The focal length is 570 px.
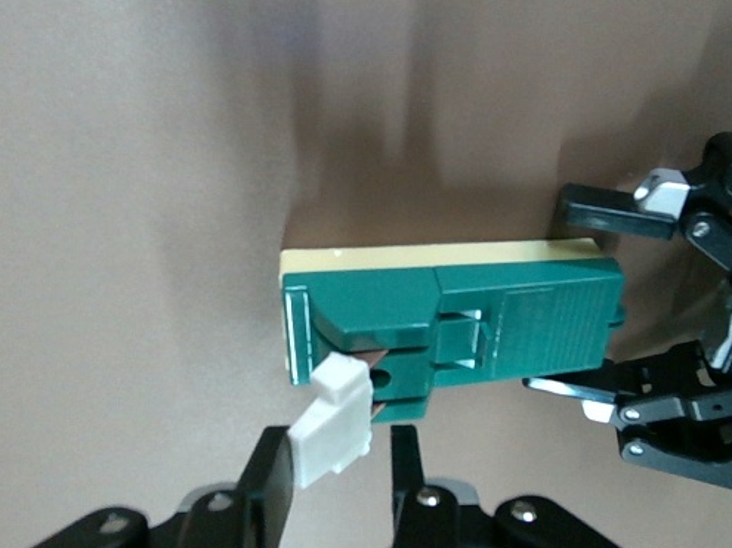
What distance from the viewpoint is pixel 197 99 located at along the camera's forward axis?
0.574 feet

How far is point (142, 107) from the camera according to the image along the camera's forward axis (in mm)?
175

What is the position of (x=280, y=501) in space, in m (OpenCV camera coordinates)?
(-0.019, 0.051, 0.131)

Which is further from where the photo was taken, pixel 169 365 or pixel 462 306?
pixel 169 365

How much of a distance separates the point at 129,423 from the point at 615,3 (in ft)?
0.773

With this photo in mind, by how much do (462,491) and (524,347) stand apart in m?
0.084

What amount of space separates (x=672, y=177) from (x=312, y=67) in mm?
121

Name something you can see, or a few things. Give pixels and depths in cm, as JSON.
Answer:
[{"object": "dark green load switch", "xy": [518, 315], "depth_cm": 19.3}]

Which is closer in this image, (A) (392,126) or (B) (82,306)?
(A) (392,126)

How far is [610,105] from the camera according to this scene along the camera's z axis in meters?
0.189

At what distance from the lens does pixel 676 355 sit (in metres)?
0.224

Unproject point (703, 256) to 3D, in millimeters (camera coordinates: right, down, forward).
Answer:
(139, -7, 227)

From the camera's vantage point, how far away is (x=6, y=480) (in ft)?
0.806

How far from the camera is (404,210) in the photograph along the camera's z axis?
0.201 meters

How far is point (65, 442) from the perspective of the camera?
23.9 cm

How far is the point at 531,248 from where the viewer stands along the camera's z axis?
0.673 ft

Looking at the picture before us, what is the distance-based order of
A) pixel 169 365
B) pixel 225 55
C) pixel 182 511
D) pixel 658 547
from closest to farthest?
pixel 182 511, pixel 225 55, pixel 169 365, pixel 658 547

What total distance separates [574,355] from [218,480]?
16.3 centimetres
